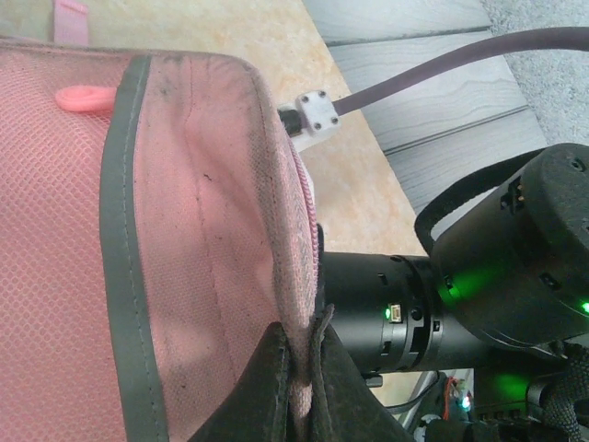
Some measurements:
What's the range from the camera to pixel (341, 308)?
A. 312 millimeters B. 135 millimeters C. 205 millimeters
B.
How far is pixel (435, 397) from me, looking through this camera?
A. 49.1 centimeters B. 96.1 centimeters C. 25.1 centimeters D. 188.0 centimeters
A.
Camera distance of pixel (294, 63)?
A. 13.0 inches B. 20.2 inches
B.
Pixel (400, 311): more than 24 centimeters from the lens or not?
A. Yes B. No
B.
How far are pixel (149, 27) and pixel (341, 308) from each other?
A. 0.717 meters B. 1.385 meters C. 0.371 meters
C.
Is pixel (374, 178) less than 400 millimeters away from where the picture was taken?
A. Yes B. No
B.
